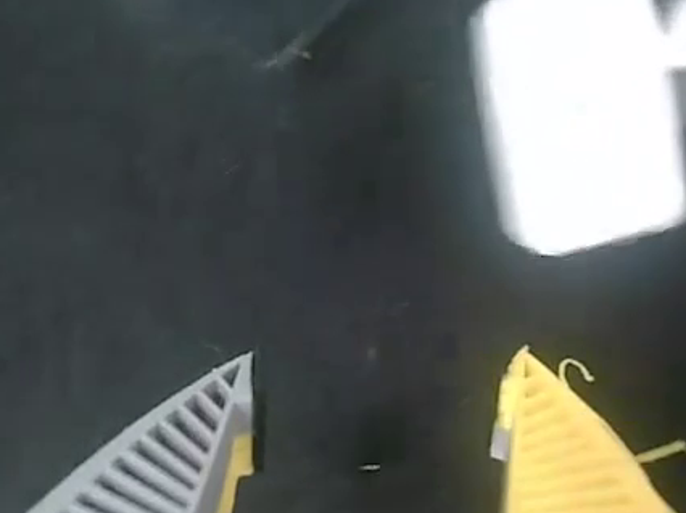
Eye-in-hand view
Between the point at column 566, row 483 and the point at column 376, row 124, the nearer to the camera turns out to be the point at column 566, row 483.
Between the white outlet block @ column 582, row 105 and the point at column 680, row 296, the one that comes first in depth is the white outlet block @ column 582, row 105.
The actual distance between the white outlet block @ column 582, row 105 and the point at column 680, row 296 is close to 0.057 m.
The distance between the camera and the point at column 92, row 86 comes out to 0.150 m.
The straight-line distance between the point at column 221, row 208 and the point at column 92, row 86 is 0.036 m.
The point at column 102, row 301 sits 0.161 m from the camera.
